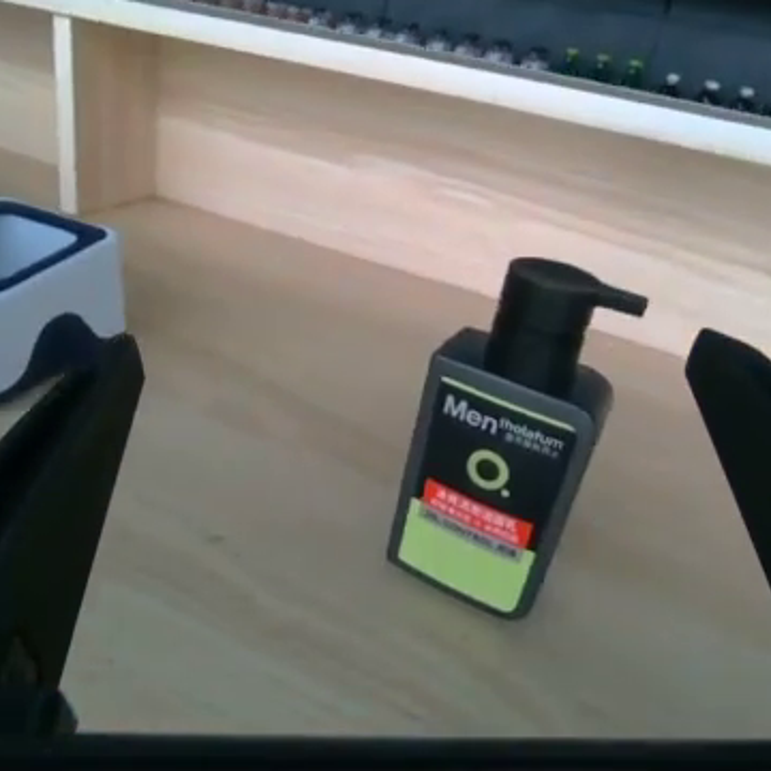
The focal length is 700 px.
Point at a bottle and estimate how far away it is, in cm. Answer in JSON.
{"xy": [512, 399], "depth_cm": 24.6}
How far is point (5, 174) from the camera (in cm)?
67.5
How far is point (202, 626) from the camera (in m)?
0.27
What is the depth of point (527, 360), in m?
0.24
